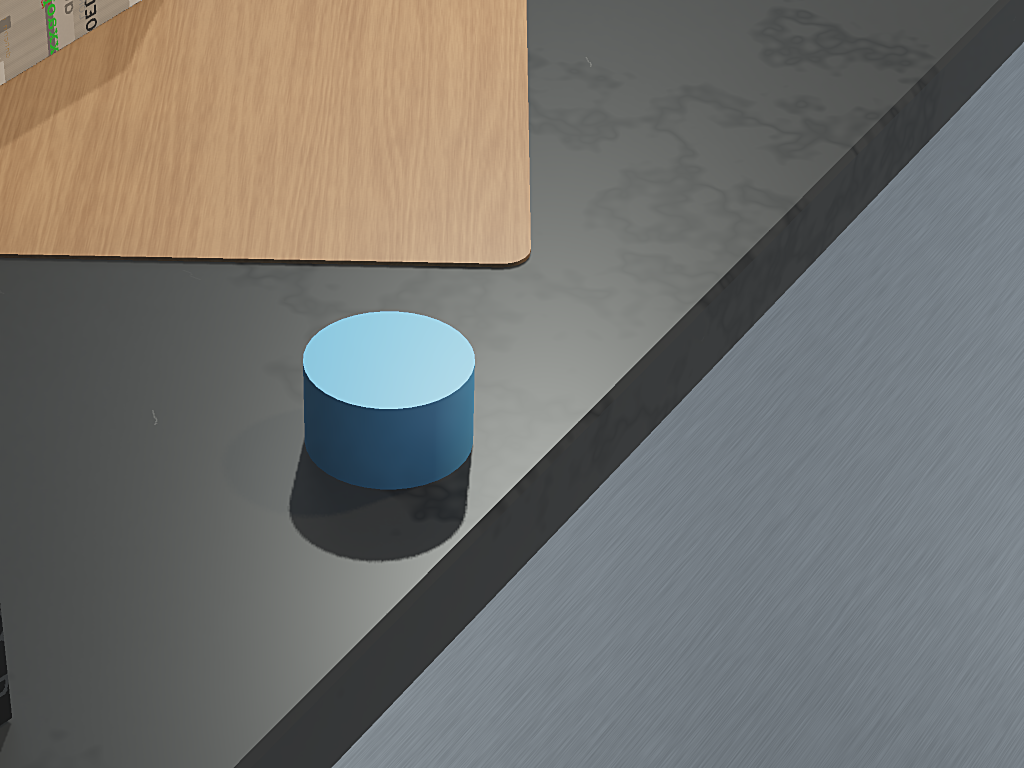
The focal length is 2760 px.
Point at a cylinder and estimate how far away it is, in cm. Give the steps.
Pixel: (388, 399)
Endpoints: (304, 400), (473, 400)
Apparent size = 473 - 304 = 169 px
Real size ≈ 4.2 cm
Depth = focal length * real size / apparent size = 2760 * 4.2 / 169 = 68.6 cm
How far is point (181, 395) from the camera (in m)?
0.716
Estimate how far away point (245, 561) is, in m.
0.661
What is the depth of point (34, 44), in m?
0.851
